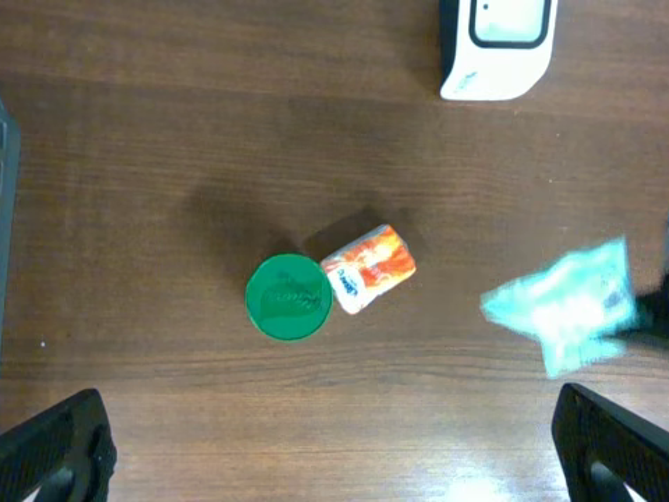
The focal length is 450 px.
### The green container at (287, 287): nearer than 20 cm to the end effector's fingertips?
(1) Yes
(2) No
2

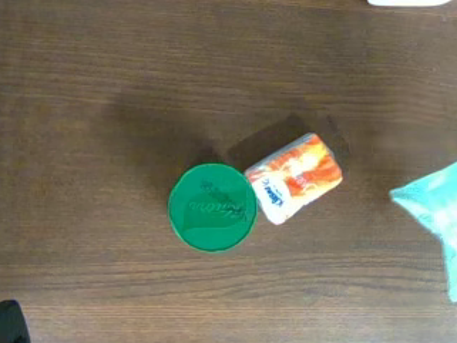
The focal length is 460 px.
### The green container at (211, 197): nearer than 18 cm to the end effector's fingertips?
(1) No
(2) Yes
1

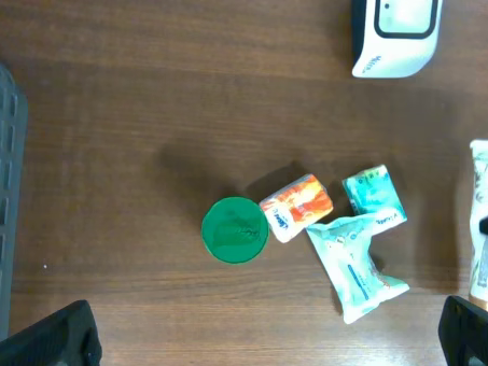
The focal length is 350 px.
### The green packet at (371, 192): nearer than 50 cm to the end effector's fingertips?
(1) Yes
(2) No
1

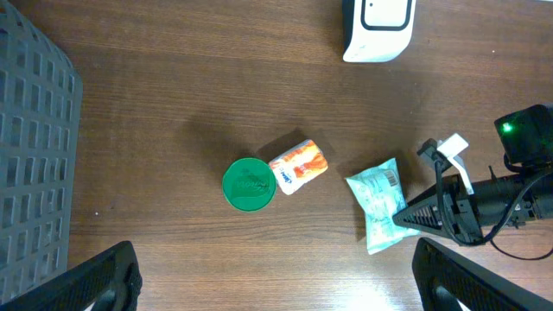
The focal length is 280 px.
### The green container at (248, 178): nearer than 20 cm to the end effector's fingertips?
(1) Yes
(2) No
2

